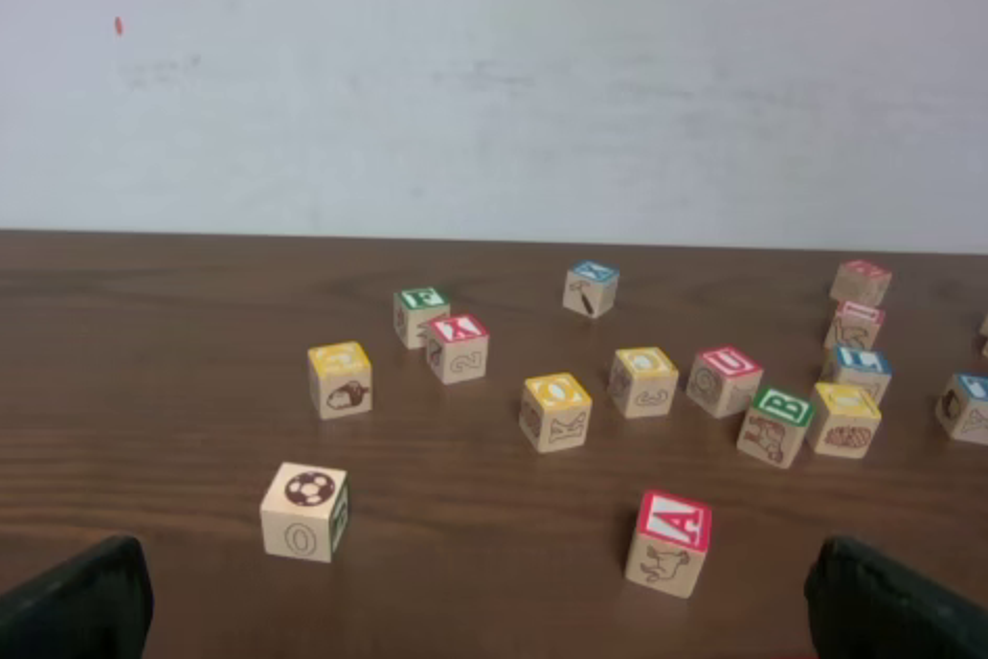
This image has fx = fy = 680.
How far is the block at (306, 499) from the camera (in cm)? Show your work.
Real size ≈ 3.9 cm
Edge pixels: (298, 556), (311, 467)
Apparent size = √((311 − 298)² + (556 − 467)²) = 90 px
Distance = focal length × real size / apparent size = 680 × 3.9 / 90 = 29.5 cm
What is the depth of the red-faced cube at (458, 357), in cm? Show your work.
Real size ≈ 4.3 cm
Edge pixels: (458, 314), (458, 381)
Apparent size = 381 − 314 = 67 px
Distance = focal length × real size / apparent size = 680 × 4.3 / 67 = 43.6 cm
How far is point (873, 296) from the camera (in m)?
0.55
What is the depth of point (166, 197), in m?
0.59
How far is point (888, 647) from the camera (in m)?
0.07
